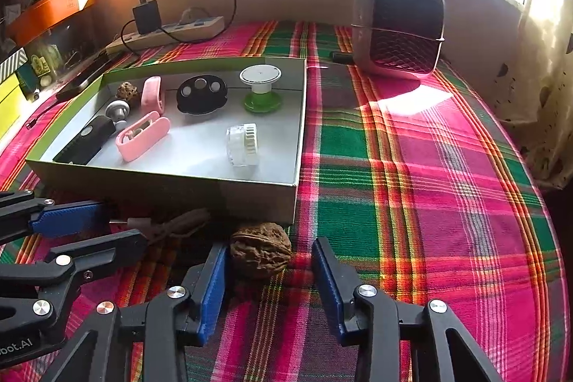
<question>Estimate the wrinkled brown walnut at column 260, row 249's real width, not how big it looks in the image. (Unit: inches)</question>
<answer>roughly 1.1 in</answer>
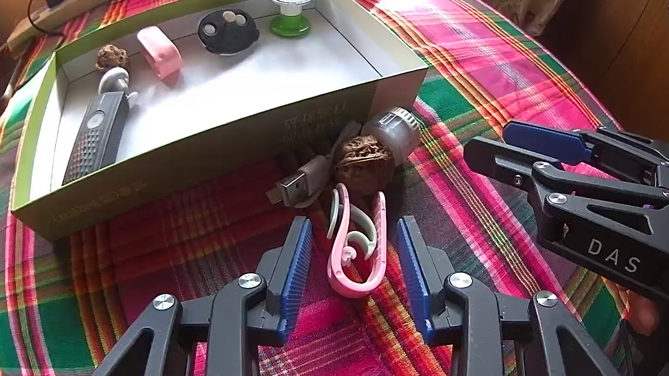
<question>Estimate the walnut at column 365, row 164's real width, not how big it looks in the image. (Unit: inches)</question>
<answer>roughly 1.1 in</answer>
